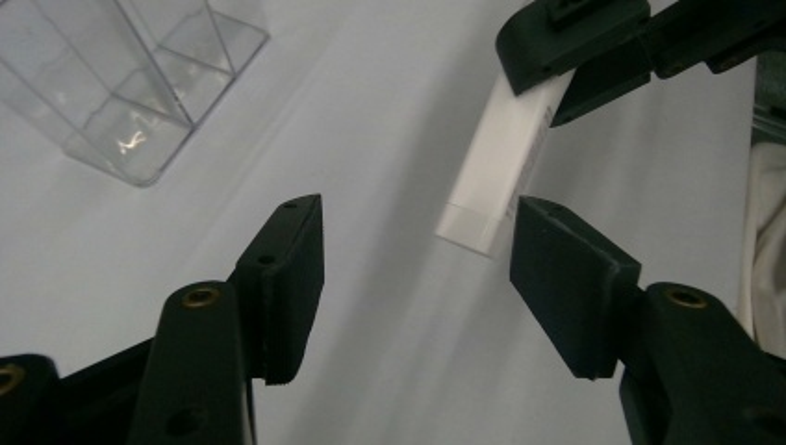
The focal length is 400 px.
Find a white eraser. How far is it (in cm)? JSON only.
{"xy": [475, 223], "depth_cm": 13.1}
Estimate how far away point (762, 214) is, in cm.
22.7
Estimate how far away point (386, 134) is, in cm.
23.3
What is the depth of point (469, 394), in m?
0.18
